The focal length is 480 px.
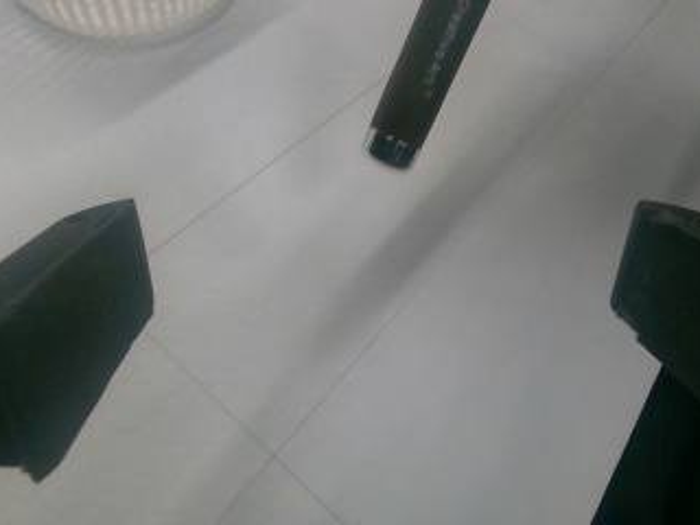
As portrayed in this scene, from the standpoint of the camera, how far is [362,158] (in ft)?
0.79

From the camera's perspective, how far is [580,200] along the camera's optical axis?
25.5cm

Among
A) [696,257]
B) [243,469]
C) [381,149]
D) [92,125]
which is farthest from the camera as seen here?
[92,125]

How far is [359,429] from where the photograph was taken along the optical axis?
18.1 cm

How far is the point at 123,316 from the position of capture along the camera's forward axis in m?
0.08

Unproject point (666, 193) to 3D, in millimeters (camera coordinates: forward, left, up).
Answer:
(271, -182, 40)

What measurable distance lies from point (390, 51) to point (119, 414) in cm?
23.7

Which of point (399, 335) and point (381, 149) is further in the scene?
point (399, 335)

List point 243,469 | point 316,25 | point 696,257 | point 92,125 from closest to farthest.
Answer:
point 696,257 < point 243,469 < point 92,125 < point 316,25

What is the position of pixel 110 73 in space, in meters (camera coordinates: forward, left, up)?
(0.236, 0.119, 0.094)

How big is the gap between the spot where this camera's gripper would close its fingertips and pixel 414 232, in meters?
0.12

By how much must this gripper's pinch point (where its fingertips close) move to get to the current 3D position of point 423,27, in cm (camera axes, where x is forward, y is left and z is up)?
(2.7, -1.6, 6.2)

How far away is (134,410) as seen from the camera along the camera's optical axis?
0.556ft

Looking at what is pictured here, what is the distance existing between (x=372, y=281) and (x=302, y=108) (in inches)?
4.05

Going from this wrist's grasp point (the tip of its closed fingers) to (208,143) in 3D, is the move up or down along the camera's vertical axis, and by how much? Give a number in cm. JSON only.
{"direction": "up", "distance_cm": 5.3}

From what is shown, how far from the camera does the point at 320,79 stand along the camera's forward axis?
0.26 meters

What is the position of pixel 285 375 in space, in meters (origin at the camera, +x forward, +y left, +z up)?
(0.185, 0.025, -0.044)

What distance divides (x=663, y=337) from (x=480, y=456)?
12.3cm

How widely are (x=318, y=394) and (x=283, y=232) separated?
7.3 cm

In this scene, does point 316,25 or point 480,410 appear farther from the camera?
point 316,25

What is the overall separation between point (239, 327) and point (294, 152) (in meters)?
0.09

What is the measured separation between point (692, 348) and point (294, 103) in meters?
0.22

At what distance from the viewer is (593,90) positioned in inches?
11.86

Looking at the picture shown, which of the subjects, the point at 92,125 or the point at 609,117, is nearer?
the point at 92,125

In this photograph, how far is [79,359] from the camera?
69 millimetres

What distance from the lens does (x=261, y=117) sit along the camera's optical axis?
0.24 metres

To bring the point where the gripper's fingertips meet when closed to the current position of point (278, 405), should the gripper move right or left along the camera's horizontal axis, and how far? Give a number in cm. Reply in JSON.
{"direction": "left", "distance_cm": 3.2}
